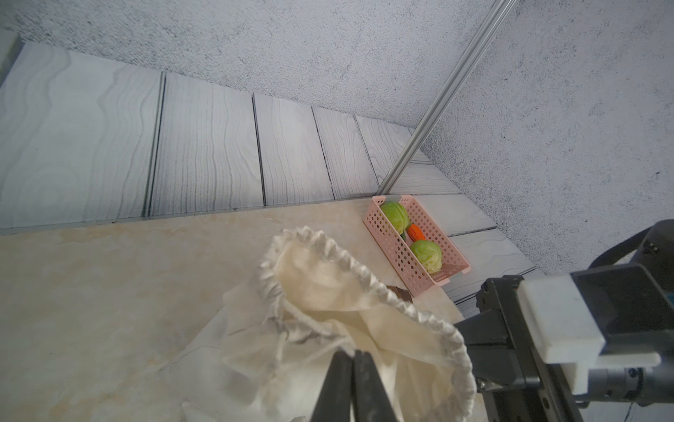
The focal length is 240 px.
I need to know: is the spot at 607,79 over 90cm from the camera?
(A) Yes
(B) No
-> (B) No
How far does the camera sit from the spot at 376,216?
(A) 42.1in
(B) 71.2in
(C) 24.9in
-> (C) 24.9in
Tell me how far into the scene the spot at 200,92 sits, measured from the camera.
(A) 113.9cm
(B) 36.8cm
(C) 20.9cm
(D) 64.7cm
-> (B) 36.8cm
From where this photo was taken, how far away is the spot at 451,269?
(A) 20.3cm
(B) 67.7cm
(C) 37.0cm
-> (B) 67.7cm
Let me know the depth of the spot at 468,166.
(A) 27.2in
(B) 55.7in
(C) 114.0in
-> (A) 27.2in
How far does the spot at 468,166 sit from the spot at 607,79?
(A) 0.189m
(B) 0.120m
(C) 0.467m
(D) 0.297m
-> (D) 0.297m
